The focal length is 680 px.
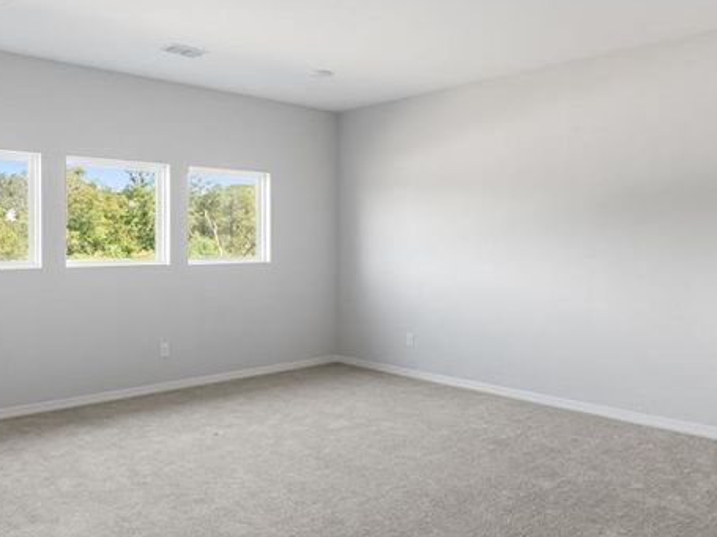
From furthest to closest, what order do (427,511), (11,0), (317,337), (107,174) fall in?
(317,337)
(107,174)
(11,0)
(427,511)

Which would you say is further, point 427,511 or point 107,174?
point 107,174

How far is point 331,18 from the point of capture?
13.4ft

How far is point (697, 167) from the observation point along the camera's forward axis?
444 centimetres

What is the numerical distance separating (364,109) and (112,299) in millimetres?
3049

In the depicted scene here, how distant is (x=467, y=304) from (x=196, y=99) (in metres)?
2.98

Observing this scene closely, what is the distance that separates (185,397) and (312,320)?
5.76ft

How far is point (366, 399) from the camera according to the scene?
5.41 m

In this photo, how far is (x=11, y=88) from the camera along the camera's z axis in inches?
191

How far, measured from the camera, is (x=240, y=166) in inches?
246

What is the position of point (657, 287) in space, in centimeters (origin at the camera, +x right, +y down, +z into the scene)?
(205, 13, 463)

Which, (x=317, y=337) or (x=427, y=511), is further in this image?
(x=317, y=337)

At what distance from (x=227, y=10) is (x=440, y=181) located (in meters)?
2.69

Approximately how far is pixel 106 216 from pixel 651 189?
4157mm

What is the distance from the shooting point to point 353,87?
5.91 metres

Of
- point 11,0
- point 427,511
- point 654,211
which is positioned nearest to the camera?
point 427,511

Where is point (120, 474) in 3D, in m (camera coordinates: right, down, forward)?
(-1.29, 1.11, 3.68)

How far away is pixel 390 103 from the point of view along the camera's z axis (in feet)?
21.3

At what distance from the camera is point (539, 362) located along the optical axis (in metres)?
5.31

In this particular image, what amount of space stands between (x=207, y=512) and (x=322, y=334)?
383 cm

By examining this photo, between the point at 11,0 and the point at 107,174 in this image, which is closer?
the point at 11,0

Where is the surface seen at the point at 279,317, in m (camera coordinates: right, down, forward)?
(-0.77, 0.47, 6.59)

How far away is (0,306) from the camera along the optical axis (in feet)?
16.0
